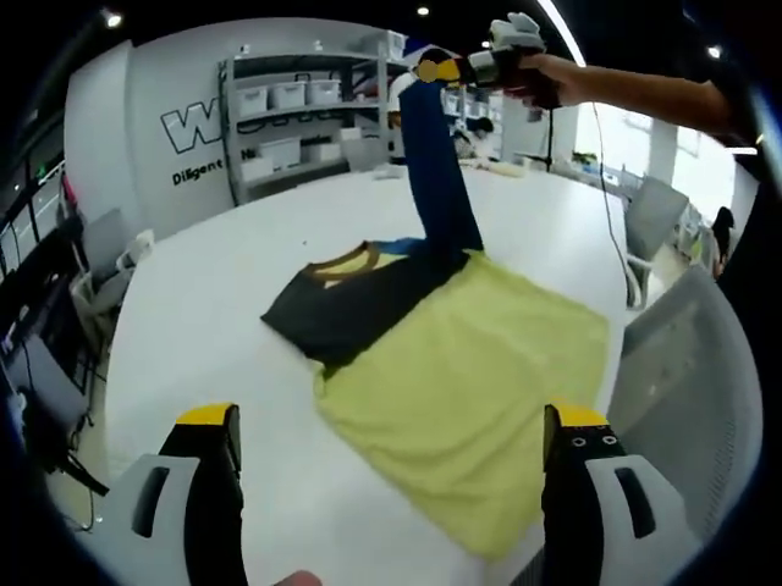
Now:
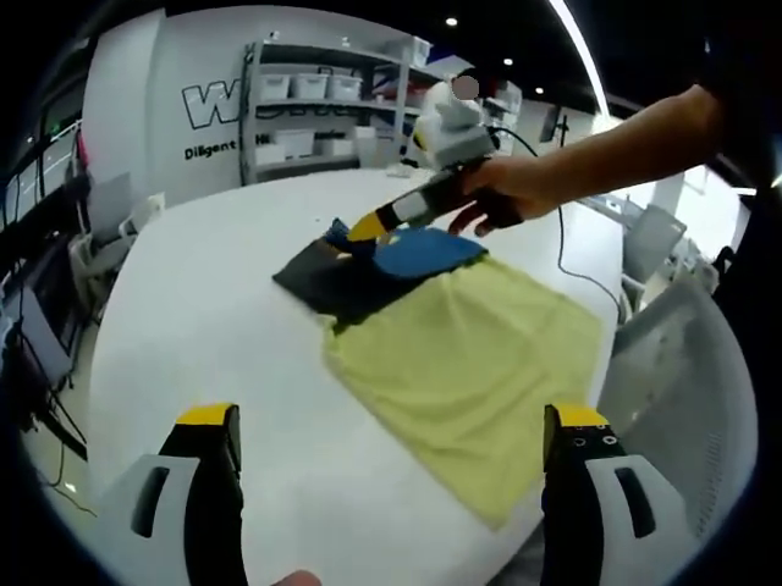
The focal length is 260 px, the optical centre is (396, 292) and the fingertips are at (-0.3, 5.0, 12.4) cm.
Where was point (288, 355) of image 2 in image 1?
[283, 406]
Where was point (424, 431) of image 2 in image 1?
[420, 477]
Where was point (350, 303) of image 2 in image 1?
[339, 340]
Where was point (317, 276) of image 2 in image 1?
[305, 312]
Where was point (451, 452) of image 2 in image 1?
[448, 496]
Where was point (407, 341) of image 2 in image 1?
[400, 378]
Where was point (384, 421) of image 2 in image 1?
[380, 472]
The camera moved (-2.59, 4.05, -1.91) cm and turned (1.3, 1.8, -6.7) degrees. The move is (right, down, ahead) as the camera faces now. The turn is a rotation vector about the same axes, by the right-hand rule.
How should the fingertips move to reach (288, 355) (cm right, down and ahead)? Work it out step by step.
Same point in image 1: (283, 406)
Lens distortion: too large to triangulate
Depth ≈ 23.3 cm
Right of the camera ≈ -10.5 cm
Down from the camera ≈ 6.2 cm
Offset = (right, down, depth) - fingertips = (-10.5, 6.2, 23.3) - (-0.3, 5.0, 12.4) = (-10.2, 1.2, 10.9) cm
Would the fingertips close on that exact spot? no
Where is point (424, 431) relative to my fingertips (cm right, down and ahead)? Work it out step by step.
Same point in image 1: (420, 477)
Lens distortion: too large to triangulate
Depth ≈ 18.2 cm
Right of the camera ≈ 2.2 cm
Down from the camera ≈ 10.9 cm
Offset = (right, down, depth) - fingertips = (2.2, 10.9, 18.2) - (-0.3, 5.0, 12.4) = (2.5, 5.9, 5.8) cm
Would the fingertips close on that exact spot? no
